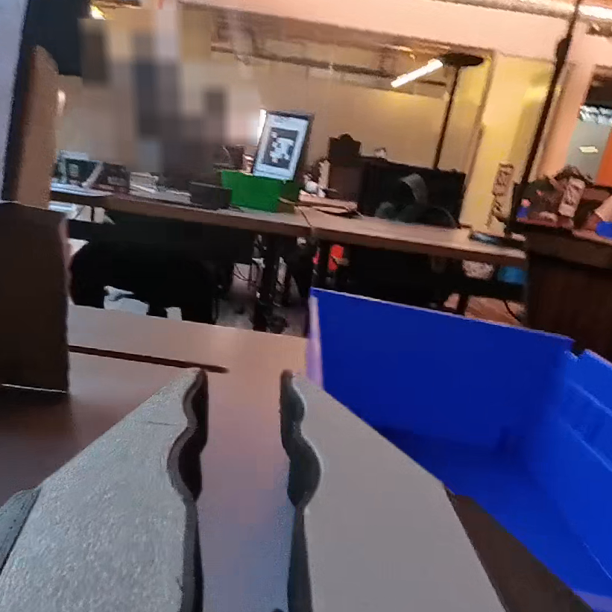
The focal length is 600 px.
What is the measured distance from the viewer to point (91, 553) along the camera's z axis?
0.075m

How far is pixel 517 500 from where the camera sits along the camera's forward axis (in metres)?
0.422

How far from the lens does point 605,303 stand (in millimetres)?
782

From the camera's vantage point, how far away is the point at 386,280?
7.798ft

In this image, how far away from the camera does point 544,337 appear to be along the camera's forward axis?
49.8 cm

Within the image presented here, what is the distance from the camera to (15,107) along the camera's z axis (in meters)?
0.515
